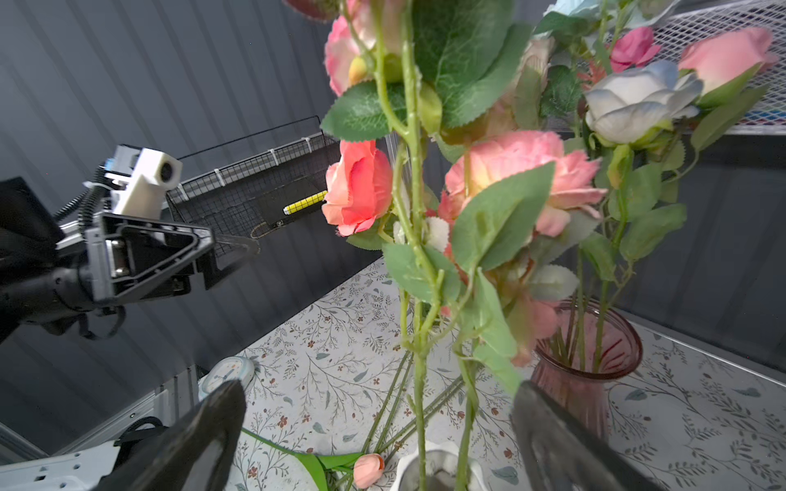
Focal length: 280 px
Query: Which direction, left or right, in the image should the pink rose at (x=361, y=174) be carried to place it onto the vase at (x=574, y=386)?
Result: Right.
Query: If you reflected this image in a mirror held along its bottom edge, would the reflection show the pink rose at (x=361, y=174) to the left or right of the vase?
Result: Left.
